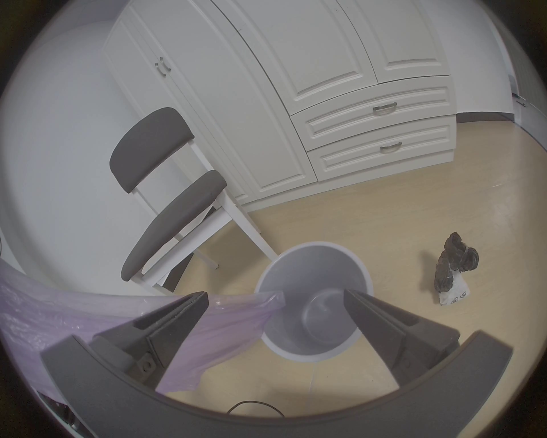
Which is closer to where the photo was taken from, the spot at pixel (210, 123) or the spot at pixel (337, 257)?
spot at pixel (337, 257)
Please compare the spot at pixel (273, 139) and the spot at pixel (226, 249) and say which is nearer to the camera.
spot at pixel (273, 139)
The spot at pixel (188, 109) and the spot at pixel (362, 247): which one is nearer to the camera?
spot at pixel (362, 247)
Estimate how far from the lens the spot at pixel (233, 268) is. In cm, please. No need to be exact. Digits only.
74
Could you work out the distance between the spot at pixel (273, 139) and the spot at pixel (337, 257) in cm? No need to be exact. Digits only.
60
